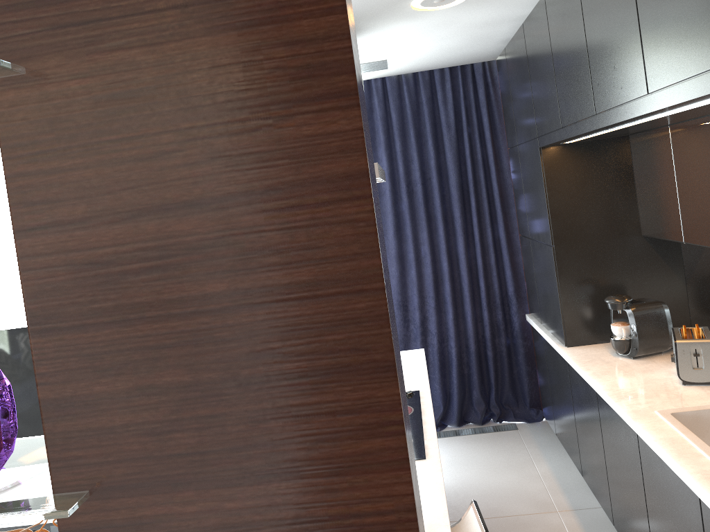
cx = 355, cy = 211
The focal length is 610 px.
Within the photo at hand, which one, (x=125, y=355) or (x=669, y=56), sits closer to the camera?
(x=125, y=355)

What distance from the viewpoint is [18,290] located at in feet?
15.4

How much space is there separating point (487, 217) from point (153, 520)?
158 inches

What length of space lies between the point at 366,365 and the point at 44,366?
246mm

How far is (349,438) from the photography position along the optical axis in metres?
0.45

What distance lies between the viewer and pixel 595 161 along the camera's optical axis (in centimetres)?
331

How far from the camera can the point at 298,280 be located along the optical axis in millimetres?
449

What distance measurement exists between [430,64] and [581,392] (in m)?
2.24

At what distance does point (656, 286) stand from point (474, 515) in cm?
199

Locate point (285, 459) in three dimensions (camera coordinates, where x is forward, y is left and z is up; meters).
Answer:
(0.45, 0.05, -0.18)

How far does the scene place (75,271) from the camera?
0.46 m

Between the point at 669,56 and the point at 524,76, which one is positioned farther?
the point at 524,76

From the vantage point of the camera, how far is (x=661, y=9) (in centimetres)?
168

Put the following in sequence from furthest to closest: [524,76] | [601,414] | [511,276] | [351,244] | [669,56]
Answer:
1. [511,276]
2. [524,76]
3. [601,414]
4. [669,56]
5. [351,244]

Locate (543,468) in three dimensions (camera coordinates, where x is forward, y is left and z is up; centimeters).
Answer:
(361, -111, -152)

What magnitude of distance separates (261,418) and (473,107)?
4064 millimetres

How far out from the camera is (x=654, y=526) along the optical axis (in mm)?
2312

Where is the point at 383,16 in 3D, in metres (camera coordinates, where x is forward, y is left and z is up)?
(2.84, -0.13, 0.91)

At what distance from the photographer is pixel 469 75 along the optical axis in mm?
4314

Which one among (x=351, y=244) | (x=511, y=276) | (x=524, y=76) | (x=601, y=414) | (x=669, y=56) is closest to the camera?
(x=351, y=244)

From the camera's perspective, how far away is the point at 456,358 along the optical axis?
14.3 ft

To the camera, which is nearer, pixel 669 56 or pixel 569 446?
pixel 669 56

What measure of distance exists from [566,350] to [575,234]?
0.63 meters
